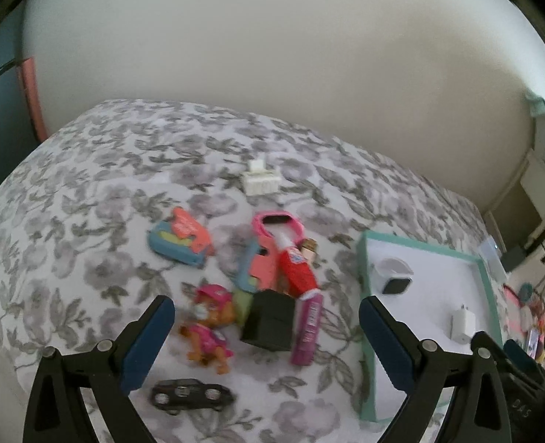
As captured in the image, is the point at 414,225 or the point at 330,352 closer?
the point at 330,352

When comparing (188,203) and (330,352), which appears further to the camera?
(188,203)

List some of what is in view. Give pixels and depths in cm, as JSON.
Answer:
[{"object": "red tube", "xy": [298, 268], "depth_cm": 21.8}]

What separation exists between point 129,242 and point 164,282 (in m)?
0.078

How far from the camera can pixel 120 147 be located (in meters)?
0.375

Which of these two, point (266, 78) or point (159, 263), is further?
point (266, 78)

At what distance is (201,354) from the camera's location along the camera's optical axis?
16.9cm

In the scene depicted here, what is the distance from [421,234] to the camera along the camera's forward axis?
0.341 meters

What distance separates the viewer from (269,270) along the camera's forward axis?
23.4cm

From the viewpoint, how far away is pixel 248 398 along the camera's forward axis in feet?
0.529

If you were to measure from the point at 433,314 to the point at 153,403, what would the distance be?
0.346 m

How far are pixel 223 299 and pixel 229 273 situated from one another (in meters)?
0.055

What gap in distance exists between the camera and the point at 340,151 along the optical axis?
460 mm

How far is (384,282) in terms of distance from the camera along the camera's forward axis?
241 mm

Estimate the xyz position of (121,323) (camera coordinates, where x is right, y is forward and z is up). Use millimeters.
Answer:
(-158, 181, -105)

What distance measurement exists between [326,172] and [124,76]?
72.7 centimetres

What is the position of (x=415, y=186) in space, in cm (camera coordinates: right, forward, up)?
(32.3, 43.6, 8.3)

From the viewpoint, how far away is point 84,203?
269 millimetres
